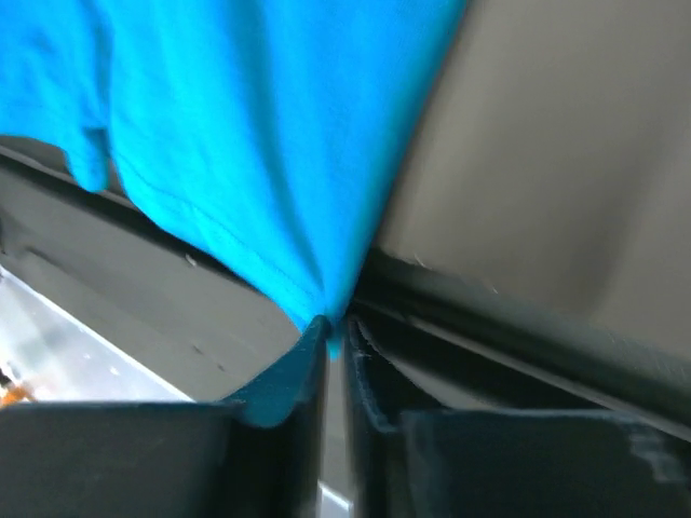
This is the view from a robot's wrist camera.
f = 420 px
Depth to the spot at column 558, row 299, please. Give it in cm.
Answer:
10.4 centimeters
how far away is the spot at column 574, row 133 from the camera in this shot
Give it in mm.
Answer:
84 millimeters
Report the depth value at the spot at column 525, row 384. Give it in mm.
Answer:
125 millimeters
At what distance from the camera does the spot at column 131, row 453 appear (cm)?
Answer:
3.1 centimeters
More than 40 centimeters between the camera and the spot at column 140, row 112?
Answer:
no
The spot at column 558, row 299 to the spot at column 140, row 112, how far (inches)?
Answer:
6.0 inches
